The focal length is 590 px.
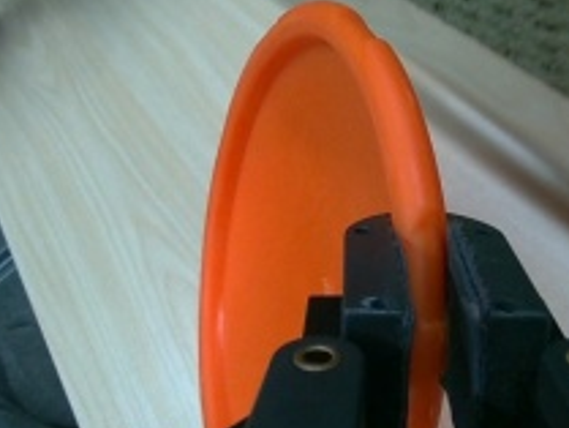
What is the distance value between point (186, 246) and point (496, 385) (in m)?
0.230

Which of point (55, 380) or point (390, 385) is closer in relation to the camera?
point (390, 385)

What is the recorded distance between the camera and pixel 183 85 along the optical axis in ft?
1.143

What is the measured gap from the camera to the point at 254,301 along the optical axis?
0.747ft

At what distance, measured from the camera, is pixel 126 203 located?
0.324 meters

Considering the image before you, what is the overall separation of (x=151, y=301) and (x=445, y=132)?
6.09 inches

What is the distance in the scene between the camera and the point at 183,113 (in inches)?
13.27

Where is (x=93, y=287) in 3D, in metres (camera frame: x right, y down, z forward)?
(-0.093, 0.036, 0.306)

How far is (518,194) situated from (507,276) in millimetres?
156

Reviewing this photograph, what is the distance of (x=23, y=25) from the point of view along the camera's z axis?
0.472 metres

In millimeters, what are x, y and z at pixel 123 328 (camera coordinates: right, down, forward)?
(-73, 53, 284)

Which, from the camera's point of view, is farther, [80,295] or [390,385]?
[80,295]

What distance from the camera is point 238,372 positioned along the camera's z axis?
0.230 metres

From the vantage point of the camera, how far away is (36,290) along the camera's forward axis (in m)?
0.324

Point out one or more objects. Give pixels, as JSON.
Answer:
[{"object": "plate", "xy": [306, 246]}]

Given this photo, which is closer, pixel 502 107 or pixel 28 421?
pixel 502 107

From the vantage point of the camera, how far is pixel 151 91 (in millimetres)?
361

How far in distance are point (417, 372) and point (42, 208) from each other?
310 mm
